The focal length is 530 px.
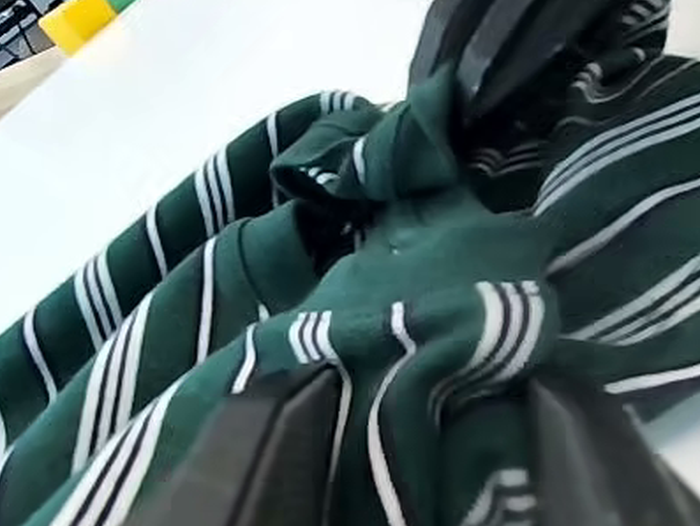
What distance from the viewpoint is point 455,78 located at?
0.123m

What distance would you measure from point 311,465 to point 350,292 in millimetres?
40

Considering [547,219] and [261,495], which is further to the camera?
[547,219]

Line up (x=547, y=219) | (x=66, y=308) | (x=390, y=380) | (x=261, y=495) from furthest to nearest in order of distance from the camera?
(x=66, y=308)
(x=547, y=219)
(x=390, y=380)
(x=261, y=495)

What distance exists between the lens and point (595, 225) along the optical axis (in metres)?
0.117

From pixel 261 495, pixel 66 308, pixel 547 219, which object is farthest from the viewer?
pixel 66 308

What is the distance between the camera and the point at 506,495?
82 millimetres

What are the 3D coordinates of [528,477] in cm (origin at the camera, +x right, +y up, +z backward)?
(2.8, -3.4, -8.0)

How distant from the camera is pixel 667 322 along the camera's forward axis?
0.099 meters

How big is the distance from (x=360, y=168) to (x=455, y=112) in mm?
25

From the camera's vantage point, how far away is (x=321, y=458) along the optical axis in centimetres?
8.2

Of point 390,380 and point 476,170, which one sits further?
point 476,170

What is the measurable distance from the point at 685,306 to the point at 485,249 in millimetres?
41

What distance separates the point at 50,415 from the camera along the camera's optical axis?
0.133 m

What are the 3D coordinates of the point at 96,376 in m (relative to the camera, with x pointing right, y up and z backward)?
(-0.061, -0.028, -0.136)

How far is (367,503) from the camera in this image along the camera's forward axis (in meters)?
0.079

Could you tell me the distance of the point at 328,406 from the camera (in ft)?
0.282

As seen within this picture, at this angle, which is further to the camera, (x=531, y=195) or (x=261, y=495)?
(x=531, y=195)

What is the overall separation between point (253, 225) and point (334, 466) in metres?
0.083

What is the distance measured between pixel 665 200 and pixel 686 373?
0.042 metres

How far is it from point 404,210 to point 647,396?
6.6 cm

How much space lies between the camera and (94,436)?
5.02 inches

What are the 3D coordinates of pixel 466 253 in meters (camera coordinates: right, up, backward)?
(0.023, 0.002, -0.105)
